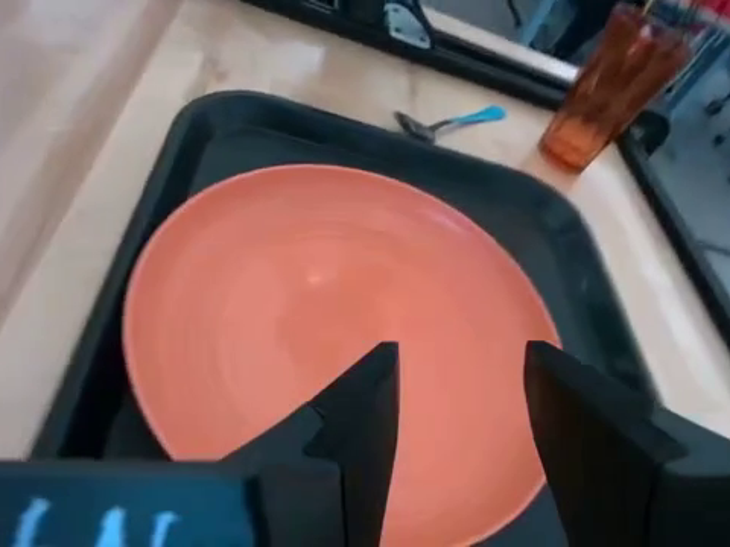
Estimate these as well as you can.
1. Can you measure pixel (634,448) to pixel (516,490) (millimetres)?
About 199 mm
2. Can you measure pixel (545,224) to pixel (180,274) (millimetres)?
About 324 mm
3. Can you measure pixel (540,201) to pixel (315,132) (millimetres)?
About 214 mm
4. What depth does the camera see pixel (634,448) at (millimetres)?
About 58 mm
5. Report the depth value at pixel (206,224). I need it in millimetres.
About 287 mm
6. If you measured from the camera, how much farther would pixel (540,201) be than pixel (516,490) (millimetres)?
About 214 mm
